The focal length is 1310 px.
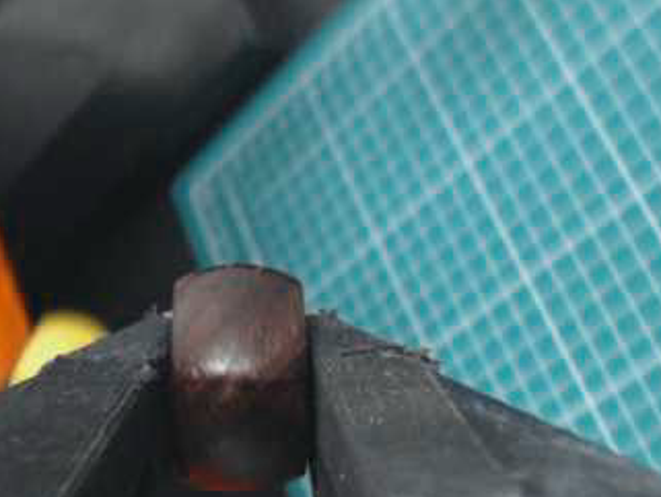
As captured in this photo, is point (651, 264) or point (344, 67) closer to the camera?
point (651, 264)

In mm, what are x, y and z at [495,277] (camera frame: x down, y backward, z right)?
(11, -483, 60)

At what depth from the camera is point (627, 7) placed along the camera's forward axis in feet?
1.508

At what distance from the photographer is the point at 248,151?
22.87 inches

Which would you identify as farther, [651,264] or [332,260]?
[332,260]

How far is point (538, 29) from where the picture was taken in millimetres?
484

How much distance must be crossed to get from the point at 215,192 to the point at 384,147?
0.098m

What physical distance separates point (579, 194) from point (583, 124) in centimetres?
2.5

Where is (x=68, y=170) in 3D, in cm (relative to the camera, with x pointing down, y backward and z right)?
(-3.8, -62.6, -12.6)

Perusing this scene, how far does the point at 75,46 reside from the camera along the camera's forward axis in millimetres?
630

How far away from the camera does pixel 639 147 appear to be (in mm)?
450

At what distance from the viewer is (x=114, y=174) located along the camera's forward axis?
0.623 meters

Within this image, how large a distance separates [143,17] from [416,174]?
0.175 metres

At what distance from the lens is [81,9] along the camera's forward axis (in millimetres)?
647

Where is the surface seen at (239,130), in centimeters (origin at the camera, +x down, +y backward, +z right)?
(-5.2, -58.6, -4.1)

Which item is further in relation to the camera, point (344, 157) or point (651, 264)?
point (344, 157)

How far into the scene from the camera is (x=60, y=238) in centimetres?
65.7

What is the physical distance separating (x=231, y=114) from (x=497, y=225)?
163 millimetres

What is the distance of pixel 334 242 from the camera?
539 millimetres

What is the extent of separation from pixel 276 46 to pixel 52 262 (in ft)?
0.584

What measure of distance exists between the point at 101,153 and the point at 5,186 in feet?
0.180
